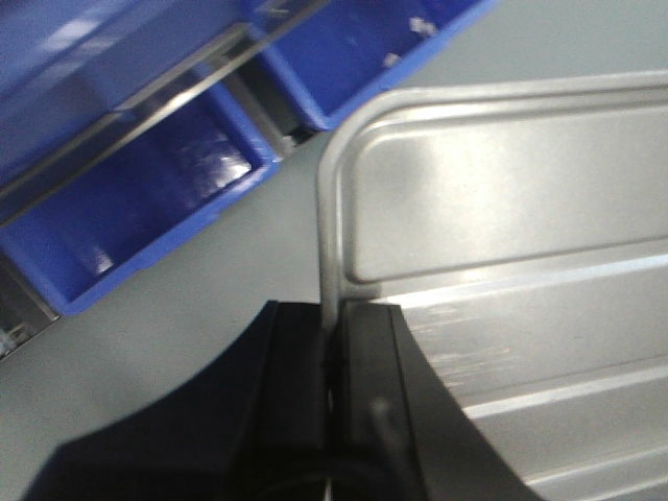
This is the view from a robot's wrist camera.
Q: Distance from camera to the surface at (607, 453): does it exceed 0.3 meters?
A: No.
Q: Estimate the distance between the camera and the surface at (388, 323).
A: Around 0.105 meters.
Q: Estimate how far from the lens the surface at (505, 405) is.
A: Around 0.155 meters.
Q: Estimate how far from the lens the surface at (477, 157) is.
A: Around 0.126 meters.
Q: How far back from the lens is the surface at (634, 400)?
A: Around 0.169 meters.
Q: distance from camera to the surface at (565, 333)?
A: Around 0.151 meters.
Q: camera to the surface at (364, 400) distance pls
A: Around 0.081 meters.
